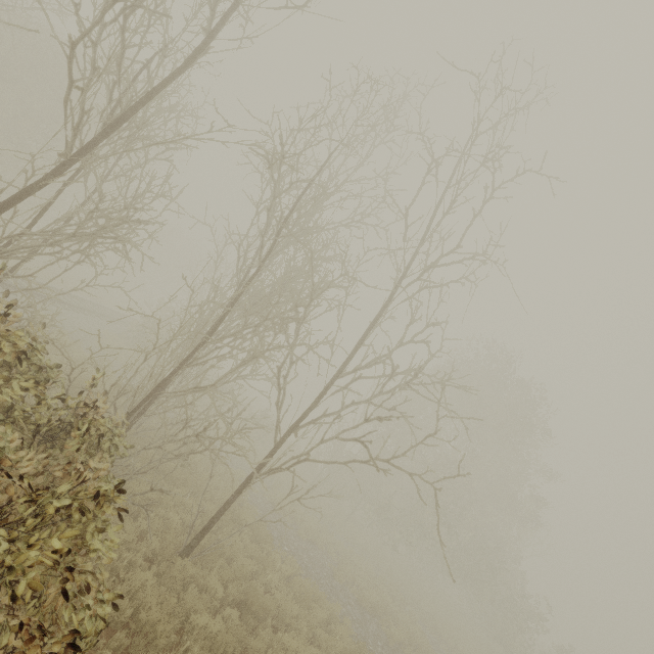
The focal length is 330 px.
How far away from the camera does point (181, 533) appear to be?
336 inches

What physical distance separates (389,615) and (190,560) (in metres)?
12.8

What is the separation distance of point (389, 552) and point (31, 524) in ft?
92.8

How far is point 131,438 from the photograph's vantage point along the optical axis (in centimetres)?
1046

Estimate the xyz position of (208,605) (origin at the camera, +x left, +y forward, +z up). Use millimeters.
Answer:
(2412, 6684, -5691)

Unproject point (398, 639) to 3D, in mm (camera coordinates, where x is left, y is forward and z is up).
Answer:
(-2735, 12594, -12023)

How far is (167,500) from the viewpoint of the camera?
8875mm

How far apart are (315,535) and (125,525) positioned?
12.1m

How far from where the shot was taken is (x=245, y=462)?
1991 cm

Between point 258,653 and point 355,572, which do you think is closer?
point 258,653

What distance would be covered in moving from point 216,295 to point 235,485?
8.86 metres

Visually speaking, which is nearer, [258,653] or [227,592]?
[258,653]

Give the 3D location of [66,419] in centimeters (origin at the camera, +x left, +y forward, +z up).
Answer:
(395, 497, -141)

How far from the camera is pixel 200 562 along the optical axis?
26.4 ft

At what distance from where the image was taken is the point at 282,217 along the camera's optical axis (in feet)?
27.5

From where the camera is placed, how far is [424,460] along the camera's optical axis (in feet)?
74.4

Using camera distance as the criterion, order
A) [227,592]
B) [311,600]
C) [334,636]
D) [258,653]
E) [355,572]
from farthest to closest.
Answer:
[355,572]
[311,600]
[334,636]
[227,592]
[258,653]

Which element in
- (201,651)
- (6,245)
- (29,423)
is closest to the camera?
(29,423)

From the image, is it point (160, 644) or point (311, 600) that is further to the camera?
point (311, 600)

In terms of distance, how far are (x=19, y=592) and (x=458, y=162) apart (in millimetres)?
12937

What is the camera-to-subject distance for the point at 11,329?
4246mm

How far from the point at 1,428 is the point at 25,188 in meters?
4.27

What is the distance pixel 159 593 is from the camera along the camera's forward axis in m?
6.61
